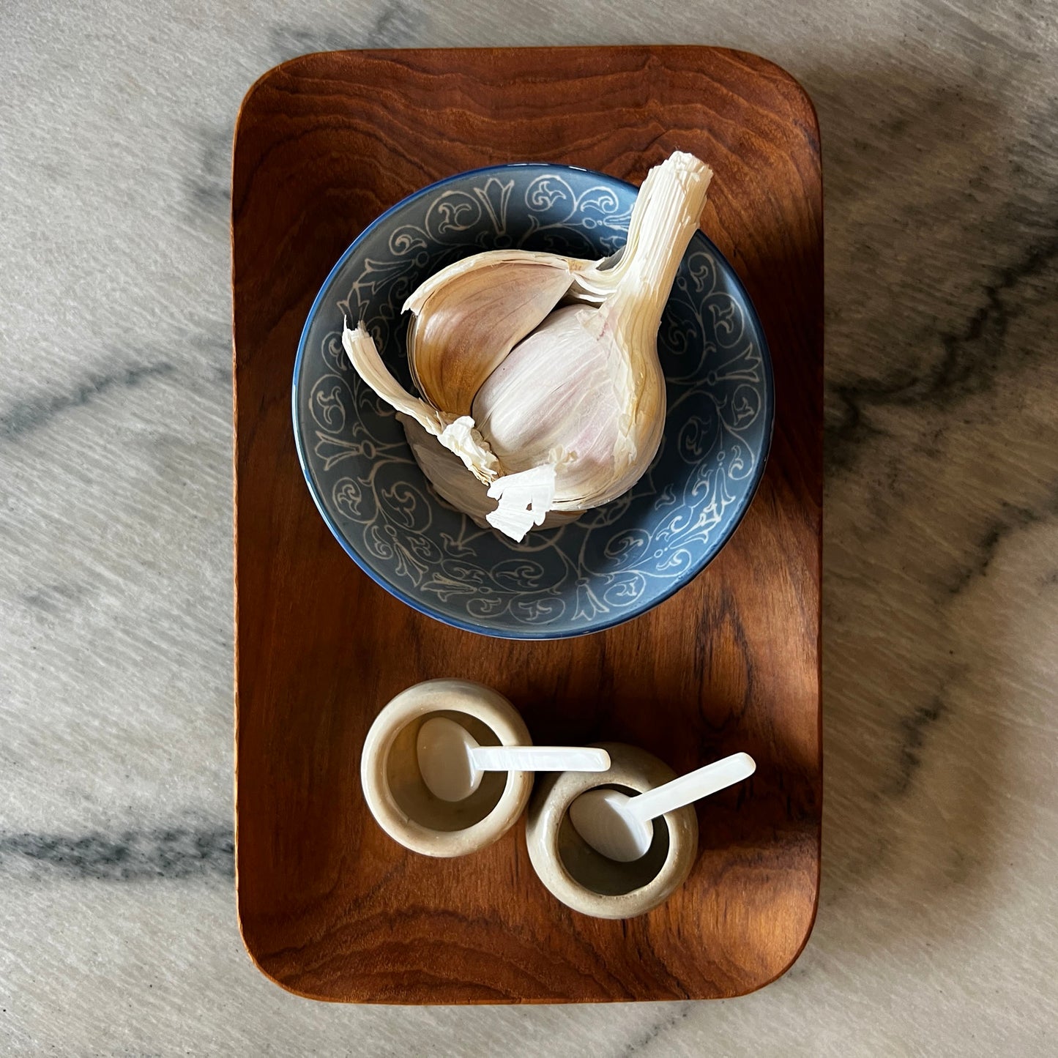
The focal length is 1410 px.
| nearer of the blue ceramic bowl at pixel [602, 537] and the spot at pixel [156, 567] | the blue ceramic bowl at pixel [602, 537] |
| depth reading for the spot at pixel [386, 664] | 359 millimeters |
| the cream colored ceramic vessel at pixel [408, 785] range from camera | 354 millimeters |
| the wooden tray at pixel [572, 684] camera distance | 362 millimeters |
| the spot at pixel [334, 17] depth estimate | 398 millimeters |
| distance from camera to the spot at pixel [738, 590] | 356 millimeters |
